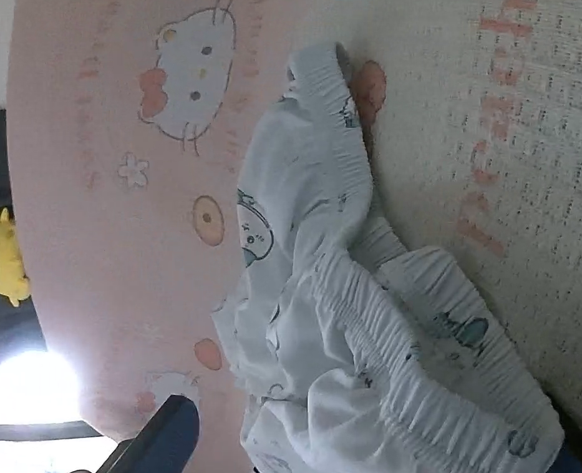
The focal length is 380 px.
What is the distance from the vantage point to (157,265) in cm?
60.6

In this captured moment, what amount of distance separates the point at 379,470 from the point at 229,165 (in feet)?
1.407

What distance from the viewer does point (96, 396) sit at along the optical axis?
740mm

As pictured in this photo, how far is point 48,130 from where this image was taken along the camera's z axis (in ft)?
1.691

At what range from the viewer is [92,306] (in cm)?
64.4

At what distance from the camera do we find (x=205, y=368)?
2.211ft

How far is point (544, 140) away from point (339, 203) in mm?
101

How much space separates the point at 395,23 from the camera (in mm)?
164

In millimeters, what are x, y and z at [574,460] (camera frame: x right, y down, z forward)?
(67, 54, 62)

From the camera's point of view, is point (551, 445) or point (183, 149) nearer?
point (551, 445)

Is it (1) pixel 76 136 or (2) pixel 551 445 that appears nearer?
(2) pixel 551 445

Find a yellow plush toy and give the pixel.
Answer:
(3, 261)

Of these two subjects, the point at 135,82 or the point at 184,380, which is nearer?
the point at 135,82

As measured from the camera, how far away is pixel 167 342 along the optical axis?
0.673 meters

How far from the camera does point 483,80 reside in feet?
0.375

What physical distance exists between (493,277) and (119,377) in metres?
0.792

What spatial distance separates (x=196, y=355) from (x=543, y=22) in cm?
70.1

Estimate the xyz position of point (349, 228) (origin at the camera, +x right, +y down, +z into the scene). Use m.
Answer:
(0.026, -0.004, 0.168)
